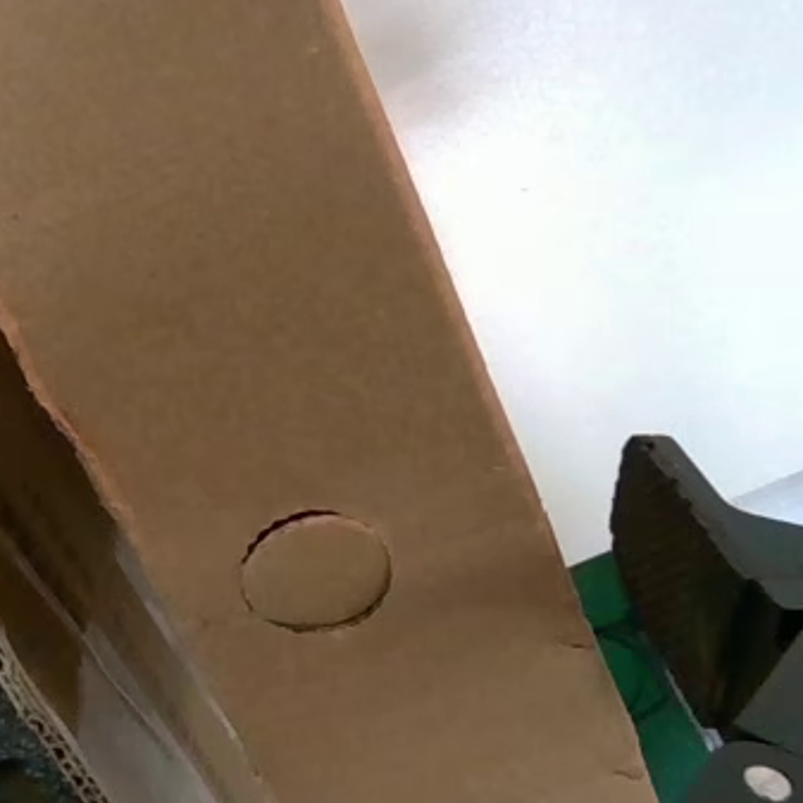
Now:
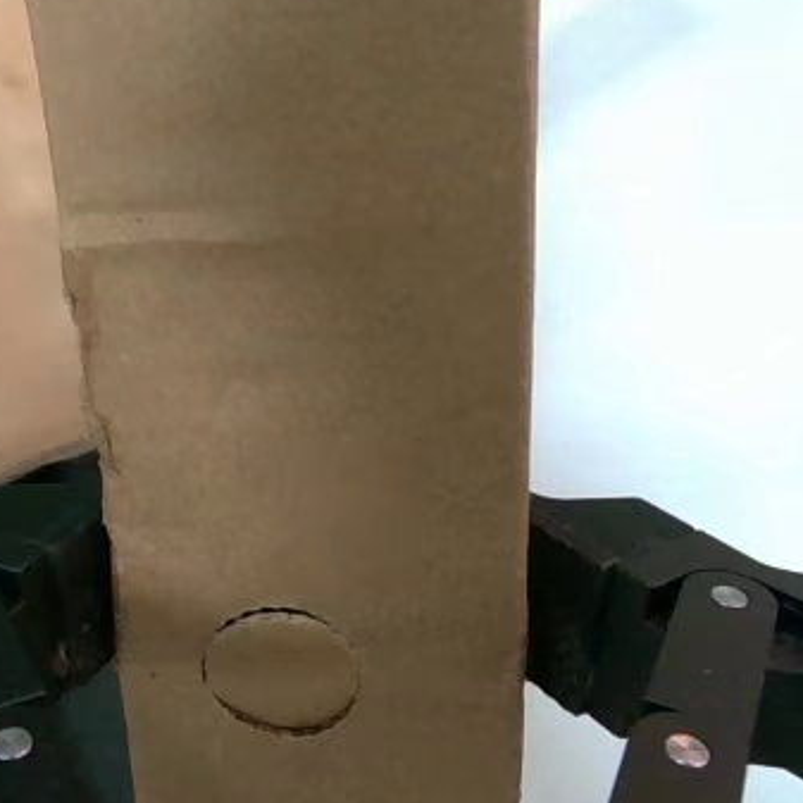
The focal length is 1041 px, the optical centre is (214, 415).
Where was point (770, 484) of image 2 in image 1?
out of view
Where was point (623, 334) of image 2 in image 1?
out of view
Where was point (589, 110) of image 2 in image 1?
out of view
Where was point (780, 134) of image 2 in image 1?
out of view
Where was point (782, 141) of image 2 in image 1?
out of view
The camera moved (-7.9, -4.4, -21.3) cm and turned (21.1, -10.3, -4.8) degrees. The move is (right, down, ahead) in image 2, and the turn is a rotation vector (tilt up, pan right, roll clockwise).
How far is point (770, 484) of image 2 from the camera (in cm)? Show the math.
In image 1: out of view, so can't triangulate
Estimated depth ≈ 53.9 cm
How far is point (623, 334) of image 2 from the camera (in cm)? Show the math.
In image 1: out of view, so can't triangulate
Estimated depth ≈ 55.0 cm
